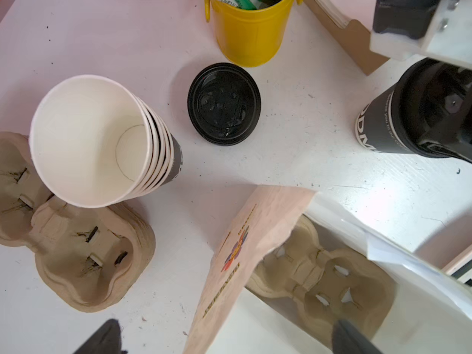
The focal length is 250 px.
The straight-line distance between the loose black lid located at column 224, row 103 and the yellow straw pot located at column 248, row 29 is 3 in.
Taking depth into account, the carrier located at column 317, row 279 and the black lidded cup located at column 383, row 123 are 8 in apart.
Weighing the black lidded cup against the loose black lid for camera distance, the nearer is the black lidded cup.
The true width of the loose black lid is 4 in.
